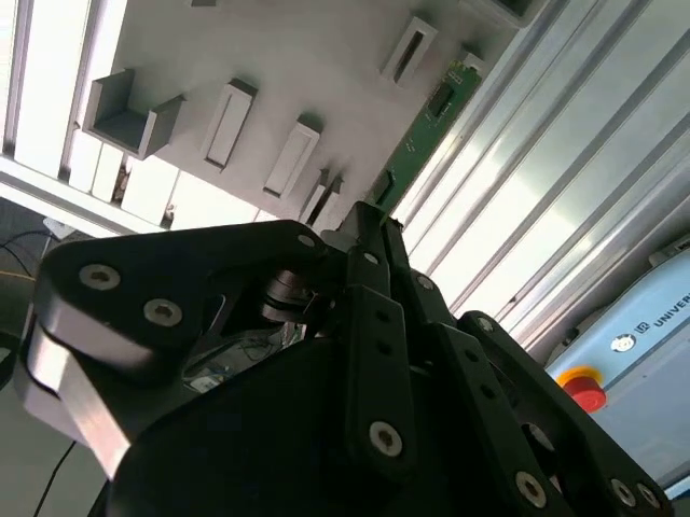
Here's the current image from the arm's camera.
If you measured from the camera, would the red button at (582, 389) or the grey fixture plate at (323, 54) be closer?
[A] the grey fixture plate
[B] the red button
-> [A] the grey fixture plate
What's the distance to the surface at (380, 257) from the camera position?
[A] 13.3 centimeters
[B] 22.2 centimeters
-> [A] 13.3 centimeters
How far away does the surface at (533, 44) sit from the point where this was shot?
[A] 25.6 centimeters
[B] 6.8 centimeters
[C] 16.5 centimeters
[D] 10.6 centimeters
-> [A] 25.6 centimeters
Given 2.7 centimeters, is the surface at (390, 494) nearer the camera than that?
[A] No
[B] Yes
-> [A] No
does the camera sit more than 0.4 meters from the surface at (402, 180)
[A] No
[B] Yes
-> [A] No
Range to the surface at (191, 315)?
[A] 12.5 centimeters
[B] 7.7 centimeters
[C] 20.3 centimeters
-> [B] 7.7 centimeters
